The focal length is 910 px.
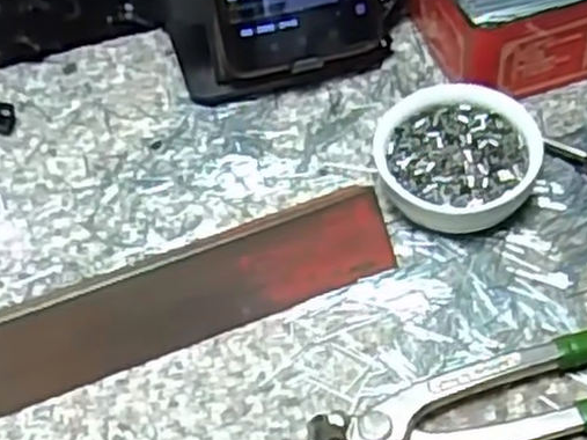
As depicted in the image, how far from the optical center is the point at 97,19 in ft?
1.657

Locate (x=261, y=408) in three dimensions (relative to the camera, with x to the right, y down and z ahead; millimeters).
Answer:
(-13, 74, 356)

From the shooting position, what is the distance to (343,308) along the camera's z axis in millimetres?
382

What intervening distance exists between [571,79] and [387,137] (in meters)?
0.111

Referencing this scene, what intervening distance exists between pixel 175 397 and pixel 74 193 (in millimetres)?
123

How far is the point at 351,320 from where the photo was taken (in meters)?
0.378

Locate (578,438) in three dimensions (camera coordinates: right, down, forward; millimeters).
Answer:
(110, 84, 334)

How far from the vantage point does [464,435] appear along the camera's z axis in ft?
1.113

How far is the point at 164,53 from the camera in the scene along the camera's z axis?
1.623 feet

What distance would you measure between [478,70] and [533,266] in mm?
103

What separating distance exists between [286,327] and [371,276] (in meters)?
0.043

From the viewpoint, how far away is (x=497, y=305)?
1.229ft

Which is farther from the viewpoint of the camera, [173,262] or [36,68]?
[36,68]

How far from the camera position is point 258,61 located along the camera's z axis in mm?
451

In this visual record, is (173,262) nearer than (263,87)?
Yes

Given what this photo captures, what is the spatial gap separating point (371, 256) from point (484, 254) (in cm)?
5.0

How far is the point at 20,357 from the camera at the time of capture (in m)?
0.366

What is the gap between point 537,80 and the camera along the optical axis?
0.447 metres

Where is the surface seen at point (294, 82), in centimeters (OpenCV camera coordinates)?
(0.2, -6.8, 47.0)
